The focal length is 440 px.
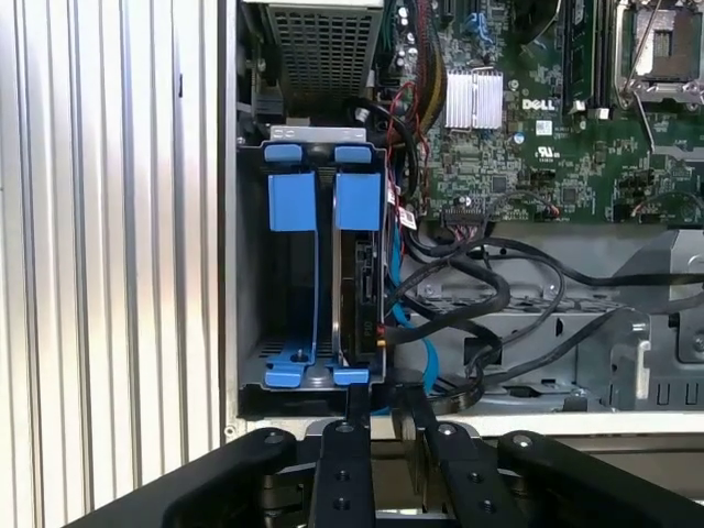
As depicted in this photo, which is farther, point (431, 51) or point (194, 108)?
point (194, 108)

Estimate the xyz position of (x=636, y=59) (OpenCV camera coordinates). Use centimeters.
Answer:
(21.7, -16.0, 32.8)

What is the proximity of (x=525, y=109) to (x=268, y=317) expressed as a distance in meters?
0.256

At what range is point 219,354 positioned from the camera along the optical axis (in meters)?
0.191

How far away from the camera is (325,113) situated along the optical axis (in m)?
0.331

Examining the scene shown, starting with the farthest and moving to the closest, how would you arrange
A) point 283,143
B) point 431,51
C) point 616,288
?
point 616,288 > point 431,51 > point 283,143

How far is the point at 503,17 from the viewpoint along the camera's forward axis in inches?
13.35

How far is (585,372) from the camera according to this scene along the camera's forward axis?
26.2 cm

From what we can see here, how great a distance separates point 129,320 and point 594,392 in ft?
1.085

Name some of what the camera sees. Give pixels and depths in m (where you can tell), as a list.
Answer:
- thin blue wire (429,354)
- disk (363,287): 0.204 m

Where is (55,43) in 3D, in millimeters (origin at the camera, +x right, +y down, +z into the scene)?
(-227, -173, 330)

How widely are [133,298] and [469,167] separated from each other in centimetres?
28.4

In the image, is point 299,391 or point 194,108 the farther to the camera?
point 194,108

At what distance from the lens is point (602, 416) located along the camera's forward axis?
201mm

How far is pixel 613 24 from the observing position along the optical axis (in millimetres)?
337

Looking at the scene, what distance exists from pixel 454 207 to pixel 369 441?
0.262 metres

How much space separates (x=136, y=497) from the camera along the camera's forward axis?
87 millimetres

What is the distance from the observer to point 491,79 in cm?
33.5
